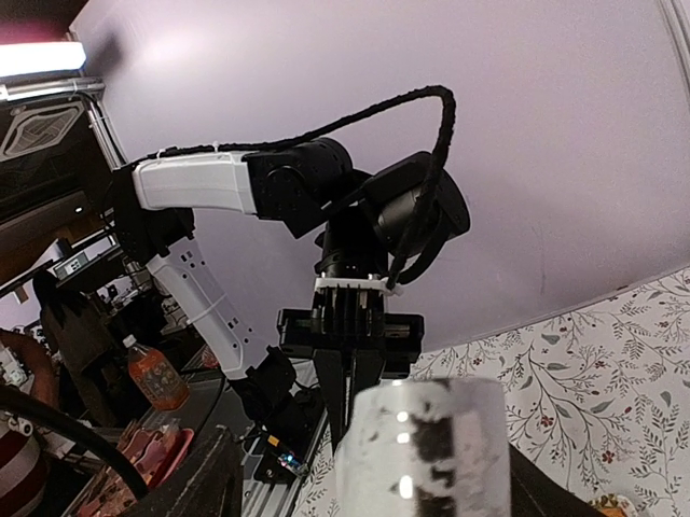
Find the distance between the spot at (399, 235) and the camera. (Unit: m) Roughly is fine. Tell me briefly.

Relative to the camera, the spot at (399, 235) sits at a depth of 0.26 m.

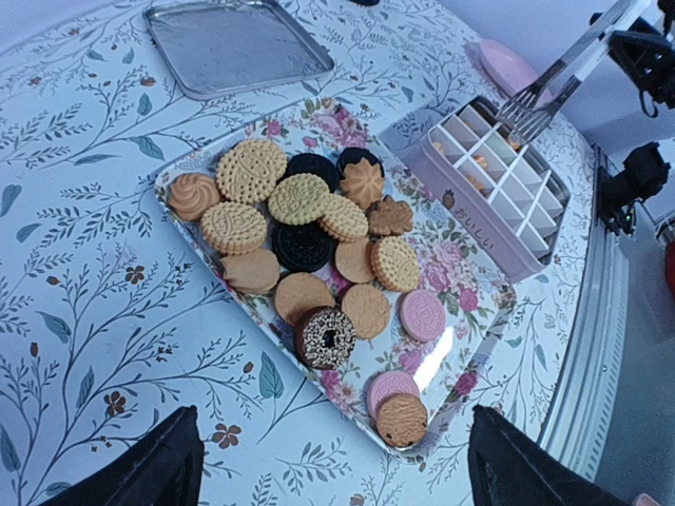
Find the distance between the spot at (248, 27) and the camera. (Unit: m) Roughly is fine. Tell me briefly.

Relative to the camera, the spot at (248, 27) sits at a depth of 0.38 m.

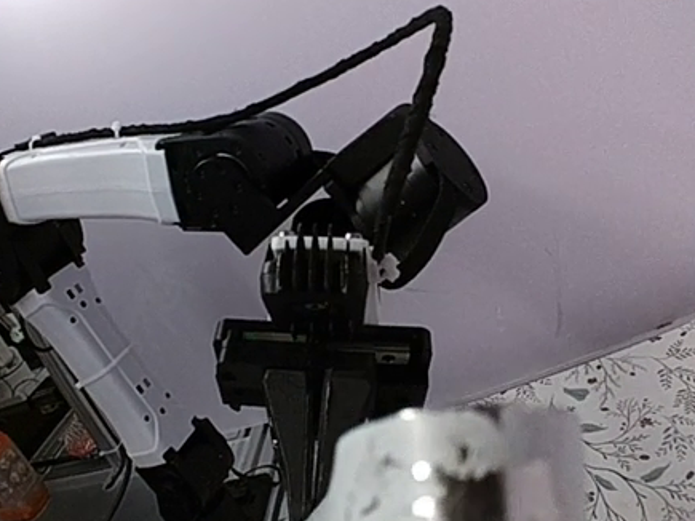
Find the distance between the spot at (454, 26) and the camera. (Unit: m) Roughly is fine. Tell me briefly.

Relative to the camera, the spot at (454, 26) sits at a depth of 0.54 m.

